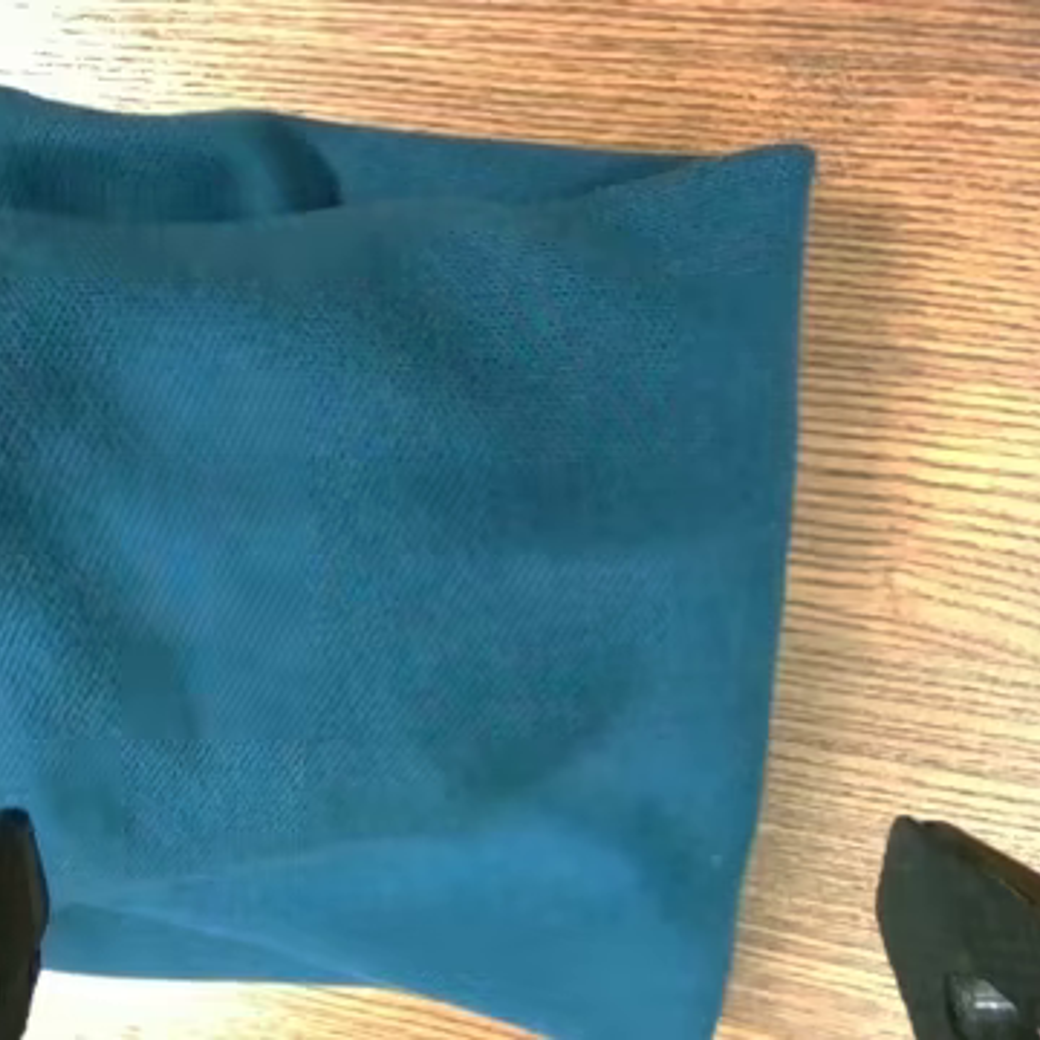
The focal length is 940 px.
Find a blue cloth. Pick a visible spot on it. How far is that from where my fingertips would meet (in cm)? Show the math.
Where the fingertips would meet: at (480, 861), depth ≈ 9.5 cm
Blue cloth: at (180, 463), depth ≈ 15.4 cm
Ahead = object depth - fingertip depth = 15.4 - 9.5 = 5.9 cm
Right of the fingertips ≈ -4.9 cm
Down from the fingertips ≈ -4.4 cm
Total distance = sqrt(ahead^2 + right^2 + down^2) = sqrt(5.9^2 + (-4.9)^2 + (-4.4)^2) = 8.8 cm
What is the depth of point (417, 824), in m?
0.167
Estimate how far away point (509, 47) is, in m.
0.167
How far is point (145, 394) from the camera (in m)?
0.152
